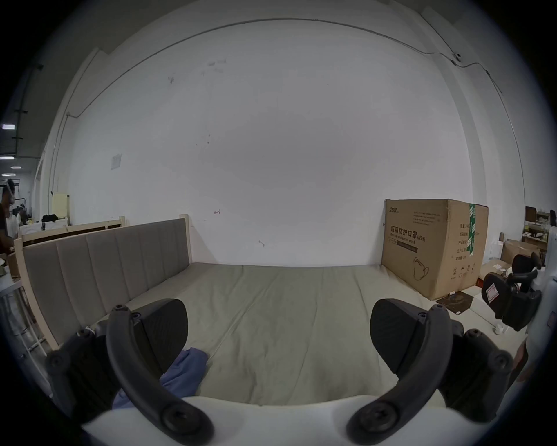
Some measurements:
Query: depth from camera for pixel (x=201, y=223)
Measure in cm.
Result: around 116.6 cm
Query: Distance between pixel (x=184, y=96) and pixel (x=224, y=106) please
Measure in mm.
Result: around 494 mm
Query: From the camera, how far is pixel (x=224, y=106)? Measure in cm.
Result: around 105.4 cm
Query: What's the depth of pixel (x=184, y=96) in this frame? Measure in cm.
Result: around 105.5 cm
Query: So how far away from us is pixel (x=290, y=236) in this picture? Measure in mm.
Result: around 1136 mm
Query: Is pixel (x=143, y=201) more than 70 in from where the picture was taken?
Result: no
